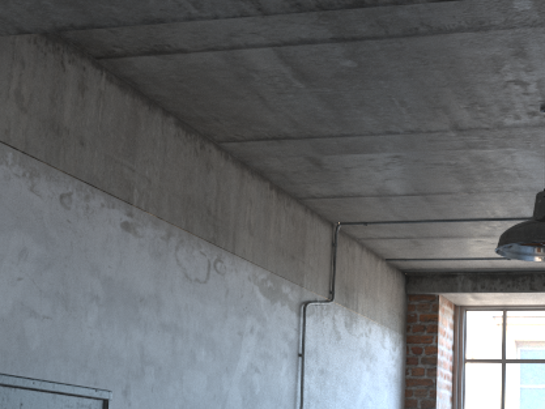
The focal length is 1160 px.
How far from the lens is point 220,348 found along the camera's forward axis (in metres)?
6.81

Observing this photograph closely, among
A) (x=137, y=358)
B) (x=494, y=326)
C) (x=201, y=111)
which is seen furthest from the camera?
(x=494, y=326)

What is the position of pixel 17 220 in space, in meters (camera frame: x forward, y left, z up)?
(4.97, 1.05, -0.07)

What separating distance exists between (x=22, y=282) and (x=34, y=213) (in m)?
0.31

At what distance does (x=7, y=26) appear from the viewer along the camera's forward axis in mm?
3952

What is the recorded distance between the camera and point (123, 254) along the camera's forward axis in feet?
19.0

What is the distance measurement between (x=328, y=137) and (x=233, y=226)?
0.87 m

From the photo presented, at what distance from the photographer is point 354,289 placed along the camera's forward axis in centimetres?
930

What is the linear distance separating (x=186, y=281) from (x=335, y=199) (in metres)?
1.94

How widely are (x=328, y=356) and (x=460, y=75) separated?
364 cm

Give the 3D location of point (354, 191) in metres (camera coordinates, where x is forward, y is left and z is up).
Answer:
(7.82, -0.56, 0.09)

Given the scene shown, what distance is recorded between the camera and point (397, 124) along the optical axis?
6.30 metres

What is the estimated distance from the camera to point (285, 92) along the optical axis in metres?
5.89

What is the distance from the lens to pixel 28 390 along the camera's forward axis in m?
3.93

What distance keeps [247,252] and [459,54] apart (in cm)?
247

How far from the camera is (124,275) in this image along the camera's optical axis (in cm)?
579

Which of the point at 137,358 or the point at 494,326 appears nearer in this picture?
the point at 137,358

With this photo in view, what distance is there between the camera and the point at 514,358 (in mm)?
11106

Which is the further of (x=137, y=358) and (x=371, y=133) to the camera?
(x=371, y=133)

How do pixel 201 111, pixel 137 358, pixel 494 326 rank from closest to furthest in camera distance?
pixel 137 358
pixel 201 111
pixel 494 326

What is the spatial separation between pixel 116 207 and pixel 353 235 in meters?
3.79

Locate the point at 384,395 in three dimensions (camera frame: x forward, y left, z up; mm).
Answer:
(10010, -978, -1666)

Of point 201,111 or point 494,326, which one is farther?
point 494,326
